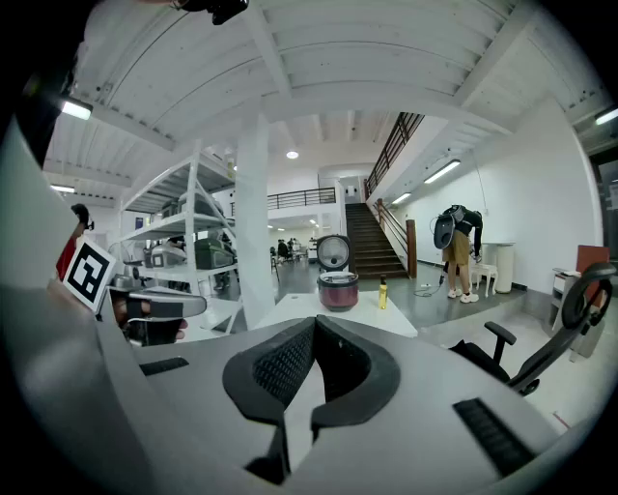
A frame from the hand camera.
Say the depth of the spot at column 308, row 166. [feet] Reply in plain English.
The spot at column 308, row 166 sits about 20.4 ft away.
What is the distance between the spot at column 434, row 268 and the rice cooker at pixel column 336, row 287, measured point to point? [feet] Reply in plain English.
approx 13.2 ft
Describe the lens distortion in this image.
Strong fisheye distortion with dark corners.
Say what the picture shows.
A wide-angle view past a gripper shows a large white room with a rice cooker and a yellow bottle on a white table, shelves on the left, a staircase behind, and a person bending over on the right.
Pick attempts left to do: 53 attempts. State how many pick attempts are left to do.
53 attempts
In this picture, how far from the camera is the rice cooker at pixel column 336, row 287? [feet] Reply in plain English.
2.5 ft from the camera.
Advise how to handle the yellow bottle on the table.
Grip it gently and keep it upright.
